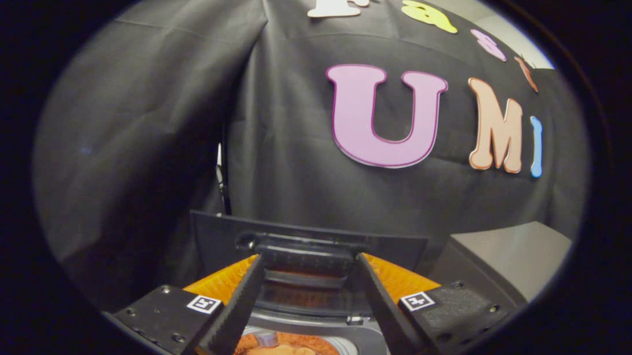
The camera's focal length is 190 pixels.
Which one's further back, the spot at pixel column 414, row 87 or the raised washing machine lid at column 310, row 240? the spot at pixel column 414, row 87
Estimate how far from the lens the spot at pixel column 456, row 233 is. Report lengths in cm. 45.5 centimeters
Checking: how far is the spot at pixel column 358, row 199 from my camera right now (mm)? 498 millimeters
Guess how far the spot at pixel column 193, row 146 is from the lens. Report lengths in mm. 314 millimeters
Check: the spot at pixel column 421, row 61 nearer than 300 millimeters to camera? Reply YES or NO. NO
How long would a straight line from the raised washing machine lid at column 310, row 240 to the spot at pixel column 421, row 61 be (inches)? 21.6 inches
